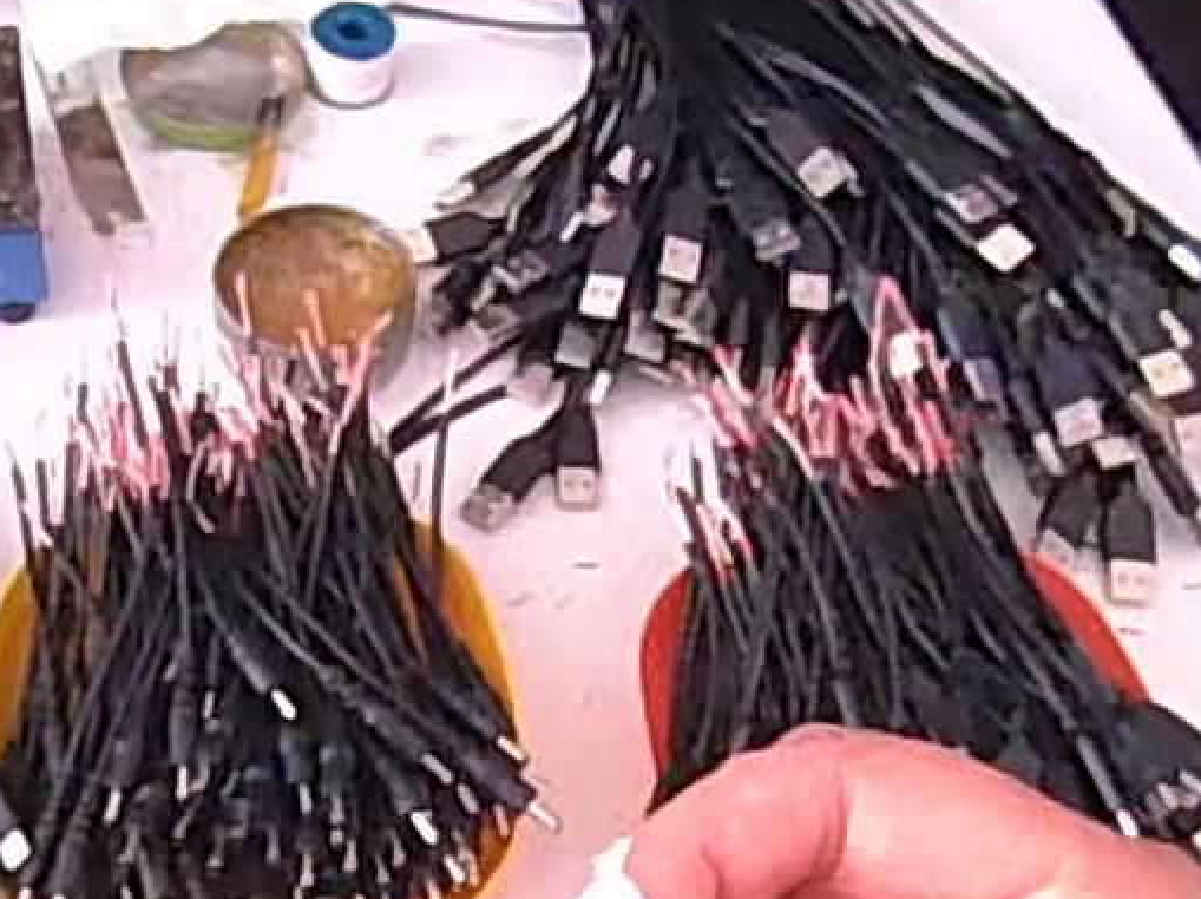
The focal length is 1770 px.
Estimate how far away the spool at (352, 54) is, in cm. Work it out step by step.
Opposite edges: (352, 1), (352, 108)
Real size ≈ 3.8 cm
Size in the image = 108 - 1 = 107 px
Distance from the camera = focal length × real size / size in the image = 1770 × 3.8 / 107 = 62.9 cm
